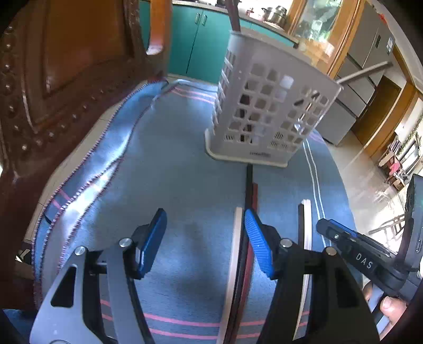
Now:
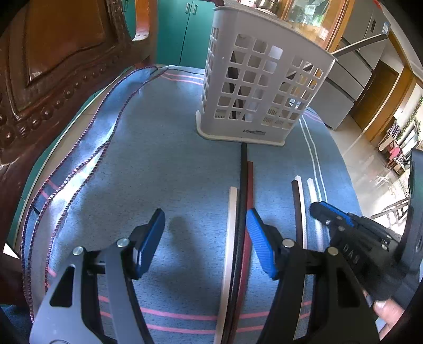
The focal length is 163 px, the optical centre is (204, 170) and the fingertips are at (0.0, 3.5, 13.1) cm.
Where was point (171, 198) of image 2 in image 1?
[181, 215]
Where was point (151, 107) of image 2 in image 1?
[163, 124]
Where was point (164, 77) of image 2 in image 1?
[174, 93]
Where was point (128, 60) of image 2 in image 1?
[142, 75]
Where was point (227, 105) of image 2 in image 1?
[237, 129]
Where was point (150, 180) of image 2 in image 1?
[162, 197]
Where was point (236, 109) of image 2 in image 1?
[245, 133]
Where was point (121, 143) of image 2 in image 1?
[134, 159]
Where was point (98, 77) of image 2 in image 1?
[114, 92]
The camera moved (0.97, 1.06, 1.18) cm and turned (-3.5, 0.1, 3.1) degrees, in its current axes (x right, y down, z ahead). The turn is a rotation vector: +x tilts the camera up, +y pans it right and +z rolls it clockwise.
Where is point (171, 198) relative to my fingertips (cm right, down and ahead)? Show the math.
Same point in image 1: (181, 215)
Lens distortion: small
Corrected for the turn = (181, 215) rotated by (3.5, -0.1, -3.1) degrees = (183, 206)
Disparity in x = 183 - 171 = 12 px
Pixels from centre = 183 - 204 = -21 px
Depth = (focal length · move right - pixels from centre · move ahead) / disparity = (163 · 0.97 - (-21) · 1.18) / 12 = (158.11 - (-24.78)) / 12 = 182.89 / 12 = 15.2 cm
Right of the camera ≈ -3.2 cm
Down from the camera ≈ 2.7 cm
Offset = (right, down, depth) - fingertips = (-3.2, 2.7, 15.2) - (0.0, 3.5, 13.1) = (-3.2, -0.8, 2.1) cm
Would closing now pinch that exact spot? no
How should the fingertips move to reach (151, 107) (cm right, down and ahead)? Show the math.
Same point in image 1: (163, 124)
Lens distortion: small
Corrected for the turn = (163, 124) rotated by (3.5, -0.1, -3.1) degrees = (159, 115)
Disparity in x = 159 - 151 = 8 px, too small to triangulate
Depth by eye ≈ 19.9 cm
Right of the camera ≈ -7.2 cm
Down from the camera ≈ -8.5 cm
Offset = (right, down, depth) - fingertips = (-7.2, -8.5, 19.9) - (0.0, 3.5, 13.1) = (-7.2, -12.0, 6.8) cm
Would closing now pinch that exact spot? no
